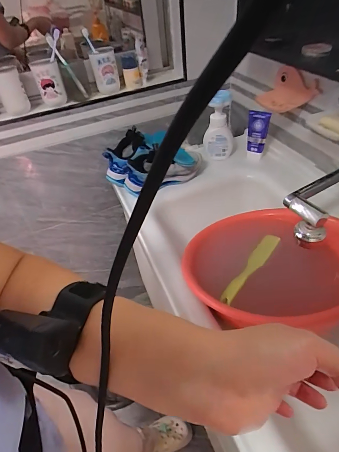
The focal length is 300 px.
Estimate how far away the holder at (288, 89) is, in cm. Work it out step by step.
Opposite edges: (300, 72), (269, 110)
Real size ≈ 13.2 cm
Apparent size = √((300 - 269)² + (110 - 72)²) = 49 px
Distance = focal length · real size / apparent size = 300 · 13.2 / 49 = 80.8 cm
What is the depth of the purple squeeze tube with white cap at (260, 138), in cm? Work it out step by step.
Opposite edges: (260, 111), (250, 160)
Real size ≈ 14.3 cm
Apparent size = √((260 - 250)² + (160 - 111)²) = 50 px
Distance = focal length · real size / apparent size = 300 · 14.3 / 50 = 85.8 cm
